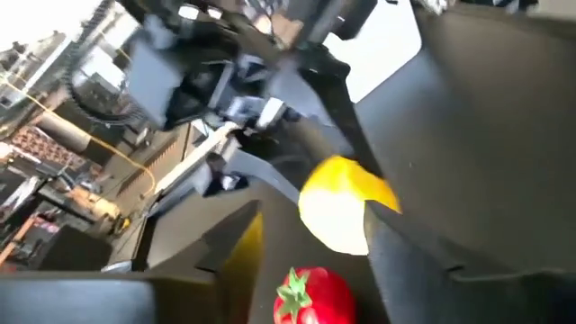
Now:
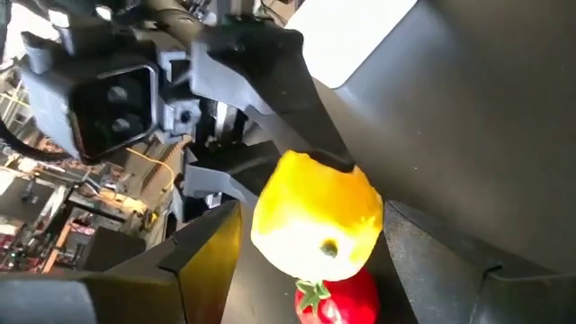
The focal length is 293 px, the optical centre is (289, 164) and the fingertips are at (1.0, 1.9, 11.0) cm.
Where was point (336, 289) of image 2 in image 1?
[318, 297]
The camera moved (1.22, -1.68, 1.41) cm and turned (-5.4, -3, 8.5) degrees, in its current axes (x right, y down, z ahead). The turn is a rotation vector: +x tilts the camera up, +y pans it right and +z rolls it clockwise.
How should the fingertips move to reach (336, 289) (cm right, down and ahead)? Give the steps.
Same point in image 1: (318, 297)
Lens distortion: small
Corrected for the turn = (318, 297) rotated by (5.4, 3, -8.5) degrees = (349, 259)
Shift in y = 259 - 289 = -30 px
Pixels from centre = 259 - 164 = 95 px
Depth = (focal length × move down - pixels from centre × move ahead) / shift = (293 × (-1.68) - 95 × 1.41) / (-30) = (-492.24 - 133.95) / (-30) = -626.19 / (-30) = 20.9 cm
Right of the camera = (x - centre x) × depth / focal length = (336 - 289) × 20.9 / 293 = 3.4 cm
Down from the camera = (y - centre y) × depth / focal length = (289 - 164) × 20.9 / 293 = 8.9 cm
From the fingertips = (right, down, depth) - fingertips = (3.4, 8.9, 20.9) - (1.0, 1.9, 11.0) = (2.4, 7.0, 9.9) cm
Between the fingers? no
